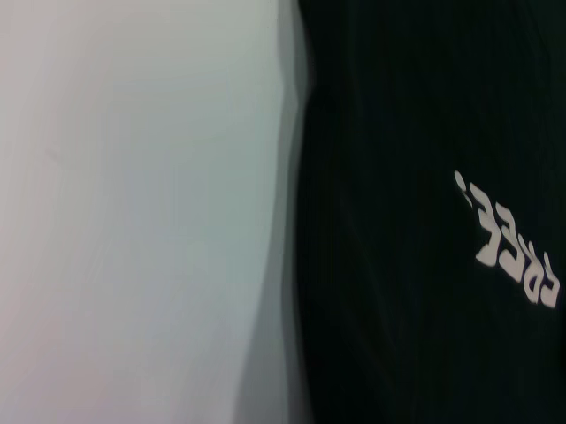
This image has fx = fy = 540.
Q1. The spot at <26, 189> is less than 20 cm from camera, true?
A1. Yes

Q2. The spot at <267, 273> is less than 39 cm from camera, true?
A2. Yes

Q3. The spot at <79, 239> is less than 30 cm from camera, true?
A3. Yes

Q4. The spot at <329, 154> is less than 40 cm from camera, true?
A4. Yes

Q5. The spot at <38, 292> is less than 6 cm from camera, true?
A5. No

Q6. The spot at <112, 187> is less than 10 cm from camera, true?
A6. No

